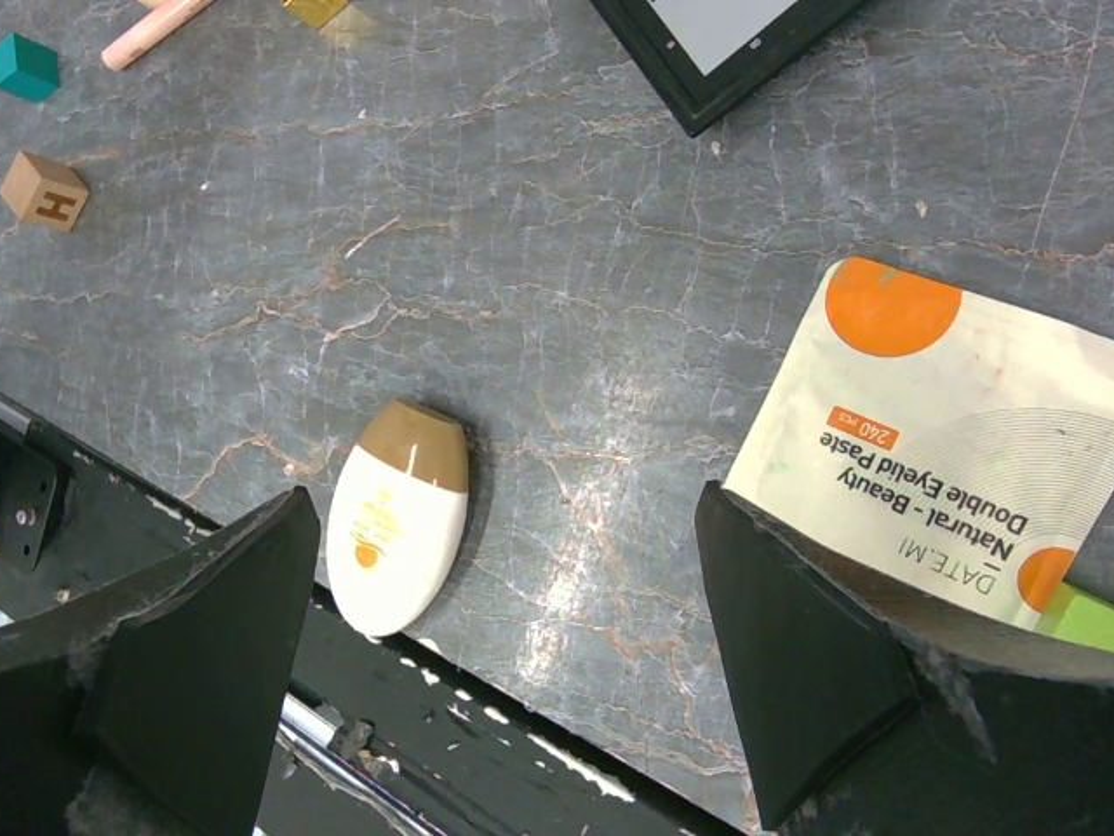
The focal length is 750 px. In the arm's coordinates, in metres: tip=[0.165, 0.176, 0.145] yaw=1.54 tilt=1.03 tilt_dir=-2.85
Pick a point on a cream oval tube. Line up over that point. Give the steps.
Cream oval tube: pixel (395, 518)
Going straight down, the gripper lands at: (685, 489)
Error right in the image ≈ -0.110 m
Error up in the image ≈ -0.012 m
Image right, in the arm's axes = (cos(yaw), sin(yaw)) = (cos(1.54), sin(1.54)) = (0.031, 1.000)
Image up, in the arm's axes = (-sin(yaw), cos(yaw)) = (-1.000, 0.031)
Move = error right × image right + error up × image up = -0.110 × (0.031, 1.000) + (-0.012) × (-1.000, 0.031) = (0.009, -0.110) m
New position = tip + move = (0.165, 0.176) + (0.009, -0.110) = (0.174, 0.066) m
Length of the move = √(0.009² + (-0.110)²) = 0.110 m
Lined up to begin with (within 0.02 m)? 0.110 ≥ 0.02, so no
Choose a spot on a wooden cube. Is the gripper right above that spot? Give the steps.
Wooden cube: pixel (42, 190)
Going straight down, the gripper lands at: (685, 489)
Error right in the image ≈ -0.354 m
Error up in the image ≈ 0.163 m
Image right, in the arm's axes = (cos(yaw), sin(yaw)) = (cos(1.54), sin(1.54)) = (0.031, 1.000)
Image up, in the arm's axes = (-sin(yaw), cos(yaw)) = (-1.000, 0.031)
Move = error right × image right + error up × image up = -0.354 × (0.031, 1.000) + 0.163 × (-1.000, 0.031) = (-0.174, -0.349) m
New position = tip + move = (0.165, 0.176) + (-0.174, -0.349) = (-0.009, -0.173) m
Length of the move = √((-0.174)² + (-0.349)²) = 0.390 m
Lined up (within 0.02 m)? 0.390 ≥ 0.02, so no
